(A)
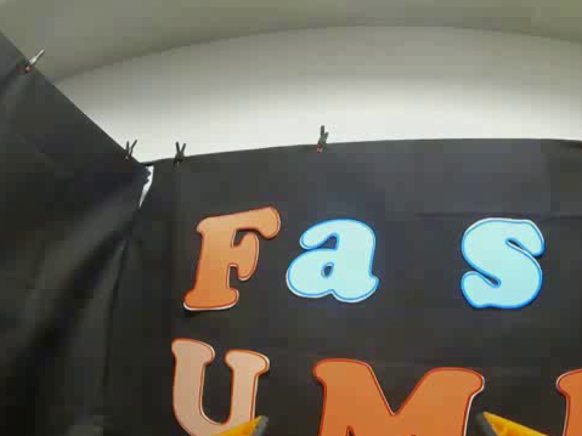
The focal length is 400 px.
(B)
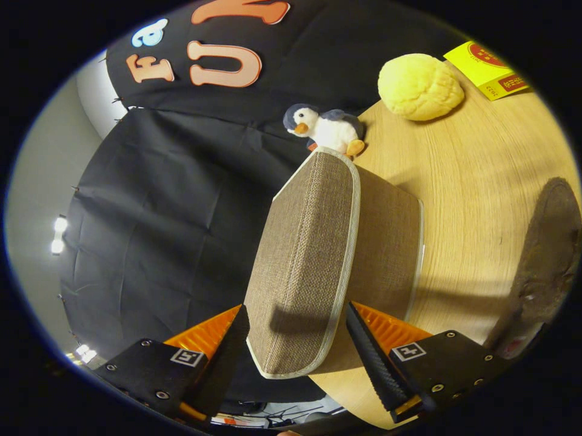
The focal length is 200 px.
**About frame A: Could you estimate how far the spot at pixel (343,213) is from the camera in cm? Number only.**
100.6

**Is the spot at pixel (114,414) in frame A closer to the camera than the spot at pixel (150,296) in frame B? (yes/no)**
no

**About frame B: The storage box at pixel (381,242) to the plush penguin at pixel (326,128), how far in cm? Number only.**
36.3

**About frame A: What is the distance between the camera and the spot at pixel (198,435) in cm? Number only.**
86.2

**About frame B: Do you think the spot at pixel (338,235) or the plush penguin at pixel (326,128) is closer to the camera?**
spot at pixel (338,235)

